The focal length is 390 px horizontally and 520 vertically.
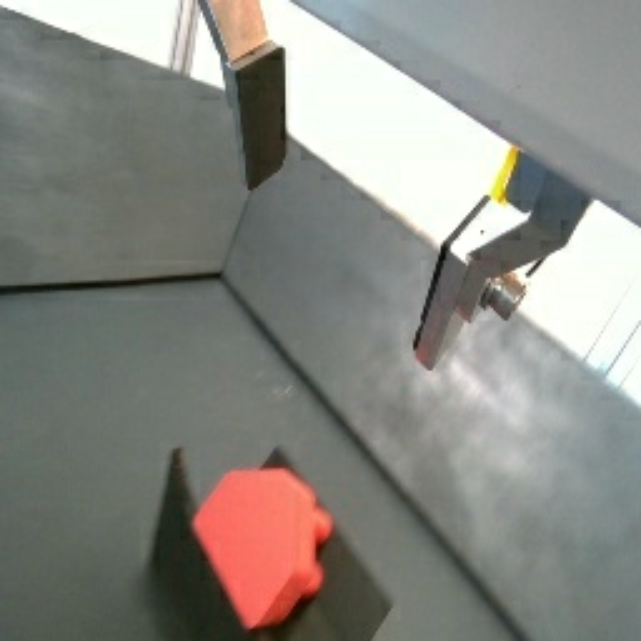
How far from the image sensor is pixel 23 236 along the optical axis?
37.1 cm

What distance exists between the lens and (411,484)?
1.262ft

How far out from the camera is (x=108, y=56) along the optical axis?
0.445 meters

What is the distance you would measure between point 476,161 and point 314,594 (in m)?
0.458

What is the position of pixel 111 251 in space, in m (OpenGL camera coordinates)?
(-0.223, 0.059, -0.431)

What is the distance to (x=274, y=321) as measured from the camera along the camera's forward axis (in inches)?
19.35

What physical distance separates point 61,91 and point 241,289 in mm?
253

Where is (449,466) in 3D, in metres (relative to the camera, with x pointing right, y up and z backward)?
(0.134, -0.106, -0.384)

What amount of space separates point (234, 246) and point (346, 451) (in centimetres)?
27.7

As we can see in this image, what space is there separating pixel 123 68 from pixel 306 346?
32.6cm

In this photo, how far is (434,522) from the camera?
14.53 inches

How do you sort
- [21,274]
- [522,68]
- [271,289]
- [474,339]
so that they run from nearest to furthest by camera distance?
[522,68] → [21,274] → [474,339] → [271,289]

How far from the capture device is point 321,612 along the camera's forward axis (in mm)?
265

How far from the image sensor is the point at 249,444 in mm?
357

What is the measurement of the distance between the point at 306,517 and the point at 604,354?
40.5cm

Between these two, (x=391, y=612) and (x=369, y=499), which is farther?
(x=369, y=499)

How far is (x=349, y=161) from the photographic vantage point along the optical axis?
0.634m

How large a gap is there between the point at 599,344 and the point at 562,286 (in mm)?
70

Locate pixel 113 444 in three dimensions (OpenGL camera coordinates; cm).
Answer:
(-15.4, -7.0, -30.1)

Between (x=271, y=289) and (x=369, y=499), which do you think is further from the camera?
(x=271, y=289)

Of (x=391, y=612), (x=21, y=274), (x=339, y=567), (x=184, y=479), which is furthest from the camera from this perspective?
(x=21, y=274)

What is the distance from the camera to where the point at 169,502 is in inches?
8.95

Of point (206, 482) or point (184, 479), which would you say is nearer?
point (184, 479)
